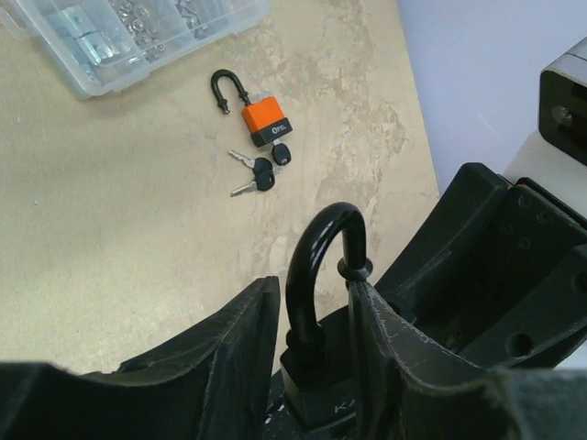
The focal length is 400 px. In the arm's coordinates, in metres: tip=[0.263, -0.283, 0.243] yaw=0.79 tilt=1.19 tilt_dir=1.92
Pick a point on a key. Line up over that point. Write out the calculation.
Key: pixel (261, 183)
Spot straight below the gripper: (102, 283)
Error right in the image: about 0.141 m
Error up in the image: about 0.105 m
Image right, in the arm's axes = (cos(yaw), sin(yaw)) = (cos(0.79), sin(0.79)) = (0.704, 0.710)
Image up, in the arm's axes = (-sin(yaw), cos(yaw)) = (-0.710, 0.704)
Move = error right * image right + error up * image up = 0.141 * (0.704, 0.710) + 0.105 * (-0.710, 0.704) = (0.025, 0.174) m
New position = tip + move = (0.263, -0.283) + (0.025, 0.174) = (0.288, -0.109) m
Length of the move = sqrt(0.025^2 + 0.174^2) = 0.176 m
Lined up to begin with (within 0.02 m)? 0.176 >= 0.02, so no
